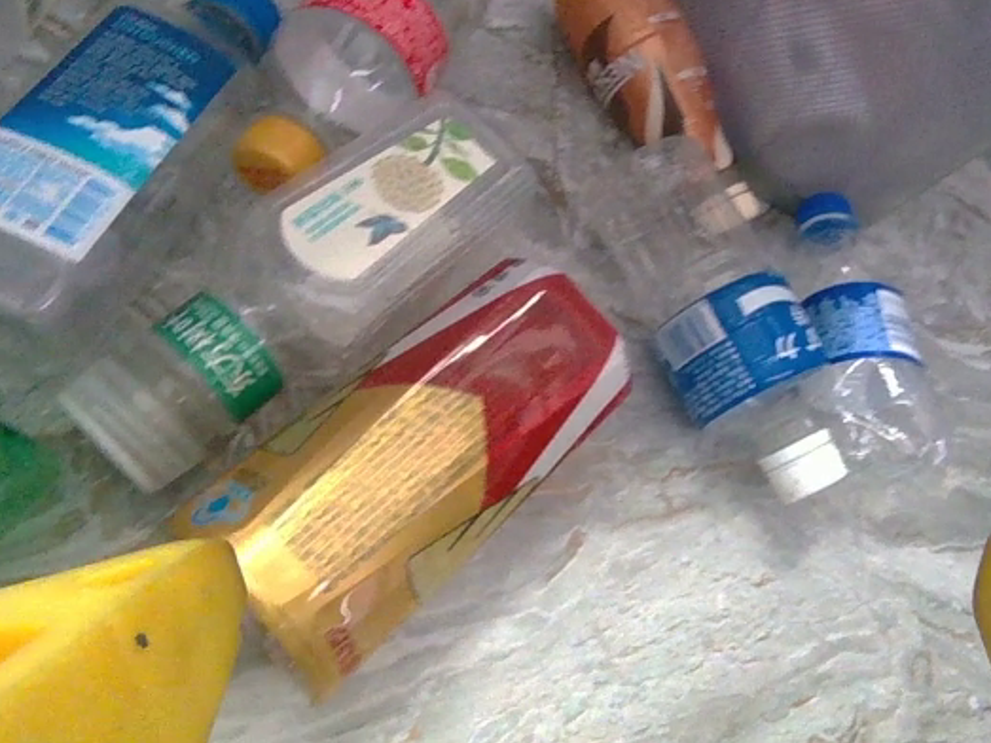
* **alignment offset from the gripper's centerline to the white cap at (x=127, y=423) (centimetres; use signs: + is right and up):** [-13.1, -4.7]
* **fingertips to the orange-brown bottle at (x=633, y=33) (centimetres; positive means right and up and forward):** [1.4, 3.2, 32.0]
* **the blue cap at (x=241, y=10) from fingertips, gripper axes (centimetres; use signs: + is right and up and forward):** [-13.9, 5.0, 23.1]
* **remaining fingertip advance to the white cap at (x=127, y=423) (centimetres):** 9.8
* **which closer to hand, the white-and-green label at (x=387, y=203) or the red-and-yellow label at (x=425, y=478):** red-and-yellow label
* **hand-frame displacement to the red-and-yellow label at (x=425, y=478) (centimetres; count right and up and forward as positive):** [-4.9, -6.1, 9.3]
